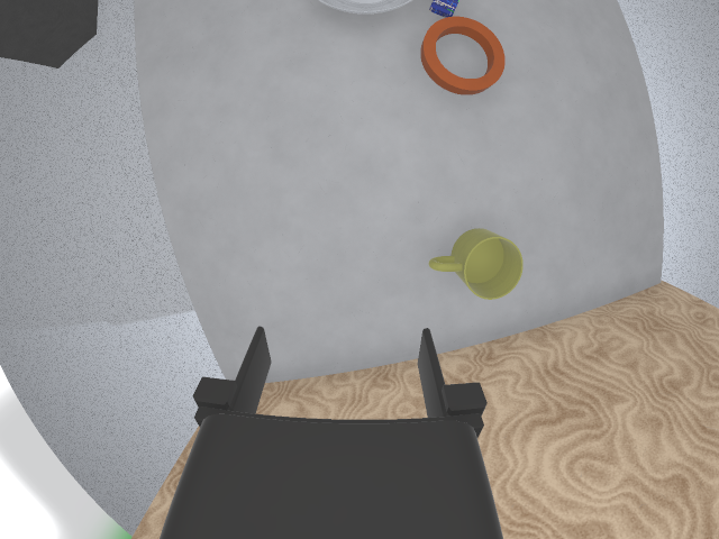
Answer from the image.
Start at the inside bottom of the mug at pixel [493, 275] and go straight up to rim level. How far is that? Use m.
0.055

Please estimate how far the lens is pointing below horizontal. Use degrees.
74

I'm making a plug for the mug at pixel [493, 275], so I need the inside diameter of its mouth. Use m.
0.072

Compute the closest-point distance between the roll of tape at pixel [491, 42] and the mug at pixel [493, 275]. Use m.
0.176

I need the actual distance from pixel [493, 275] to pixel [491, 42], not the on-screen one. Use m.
0.311

